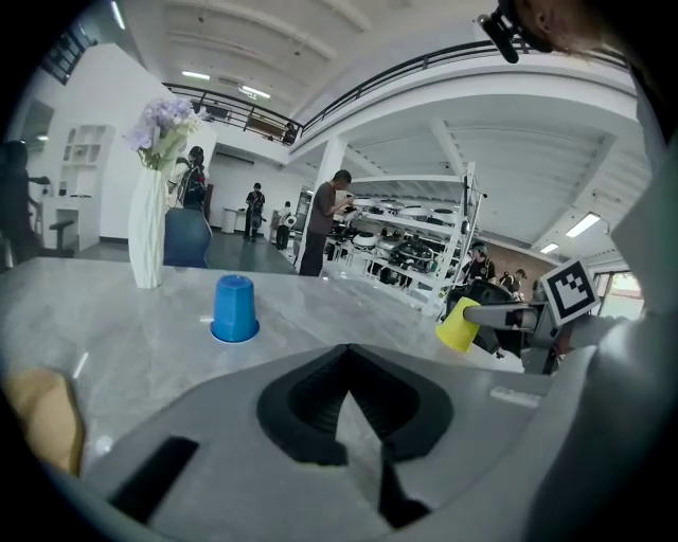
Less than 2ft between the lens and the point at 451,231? no
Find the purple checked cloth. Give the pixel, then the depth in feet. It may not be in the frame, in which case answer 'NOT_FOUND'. NOT_FOUND
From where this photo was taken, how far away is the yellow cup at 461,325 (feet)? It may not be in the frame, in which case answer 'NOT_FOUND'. 0.7ft
